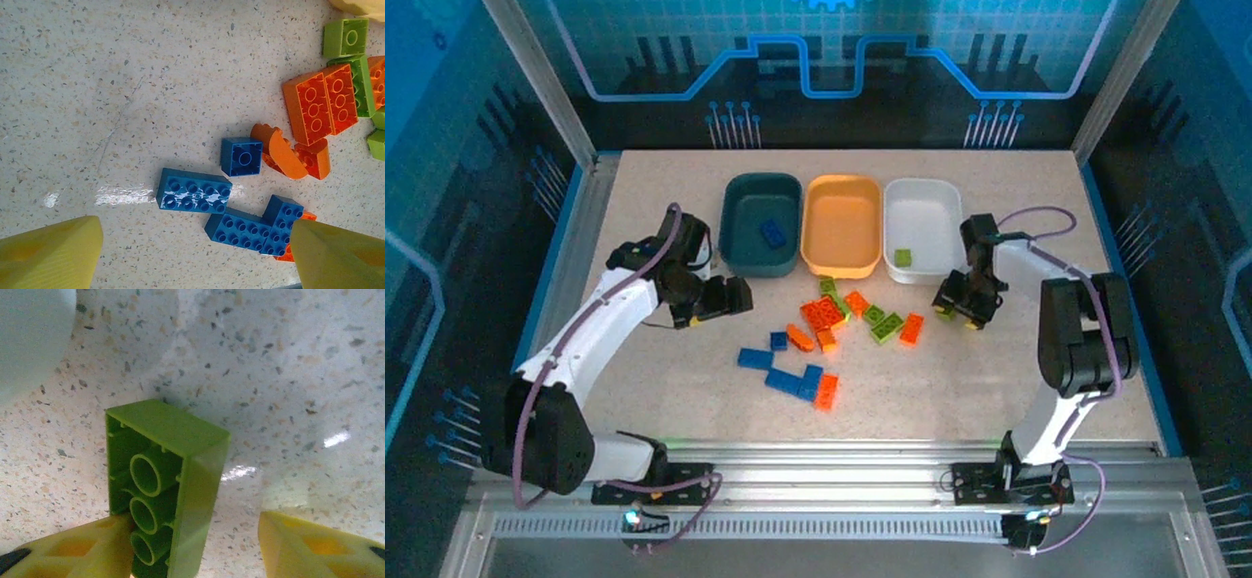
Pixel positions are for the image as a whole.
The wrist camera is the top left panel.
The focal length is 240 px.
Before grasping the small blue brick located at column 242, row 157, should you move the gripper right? Yes.
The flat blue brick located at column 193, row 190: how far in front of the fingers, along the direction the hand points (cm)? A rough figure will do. Approx. 10 cm.
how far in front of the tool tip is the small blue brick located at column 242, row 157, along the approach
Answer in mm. Approx. 124 mm.
